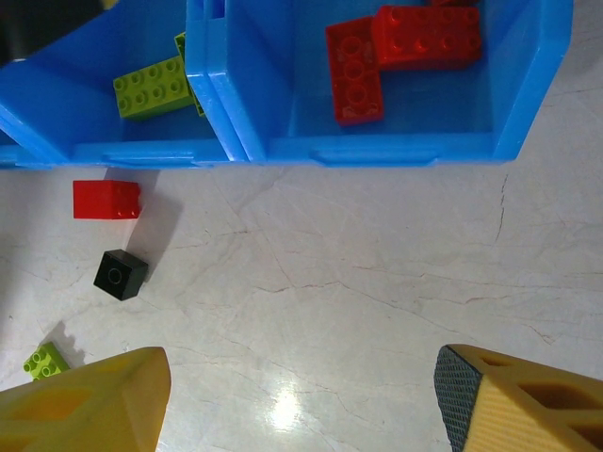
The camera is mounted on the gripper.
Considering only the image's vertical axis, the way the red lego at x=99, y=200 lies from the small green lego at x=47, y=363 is up.
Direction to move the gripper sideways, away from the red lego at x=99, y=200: right.
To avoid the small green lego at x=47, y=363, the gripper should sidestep right.
